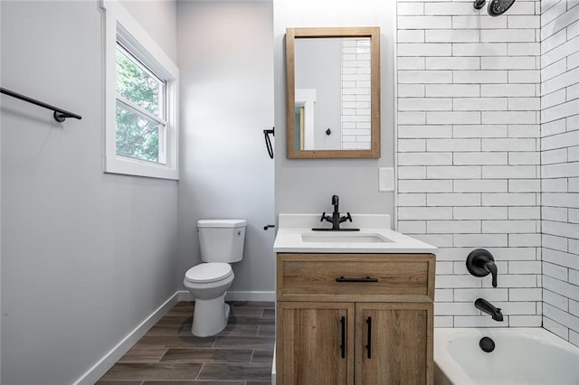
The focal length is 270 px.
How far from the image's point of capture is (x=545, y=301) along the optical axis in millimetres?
1468

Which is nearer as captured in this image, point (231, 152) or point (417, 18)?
point (417, 18)

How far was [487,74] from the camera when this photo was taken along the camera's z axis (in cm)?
149

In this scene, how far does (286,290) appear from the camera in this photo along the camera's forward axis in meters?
1.09

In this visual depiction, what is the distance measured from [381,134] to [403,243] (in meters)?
0.69

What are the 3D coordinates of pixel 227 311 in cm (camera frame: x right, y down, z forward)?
(-51, 98, 227)

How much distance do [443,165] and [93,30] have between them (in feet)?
6.89

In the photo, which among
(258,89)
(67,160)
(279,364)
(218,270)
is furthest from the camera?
(258,89)

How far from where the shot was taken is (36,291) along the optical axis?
47.0 inches

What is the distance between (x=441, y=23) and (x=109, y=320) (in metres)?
2.56

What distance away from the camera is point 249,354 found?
70.1 inches

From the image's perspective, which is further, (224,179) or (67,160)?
(224,179)

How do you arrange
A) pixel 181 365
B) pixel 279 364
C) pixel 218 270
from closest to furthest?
pixel 279 364 < pixel 181 365 < pixel 218 270

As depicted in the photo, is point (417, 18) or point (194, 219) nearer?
point (417, 18)

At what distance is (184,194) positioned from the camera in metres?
2.62

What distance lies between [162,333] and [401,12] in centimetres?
262

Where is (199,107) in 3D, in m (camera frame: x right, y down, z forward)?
(-0.85, -0.81, 2.60)

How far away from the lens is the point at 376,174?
5.19 feet

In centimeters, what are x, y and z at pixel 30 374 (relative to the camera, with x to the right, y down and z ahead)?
(-110, 77, 116)

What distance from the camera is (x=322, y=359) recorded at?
107 centimetres

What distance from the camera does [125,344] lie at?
179 centimetres

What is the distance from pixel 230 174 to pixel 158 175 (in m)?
0.62

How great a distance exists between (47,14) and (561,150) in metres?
2.52
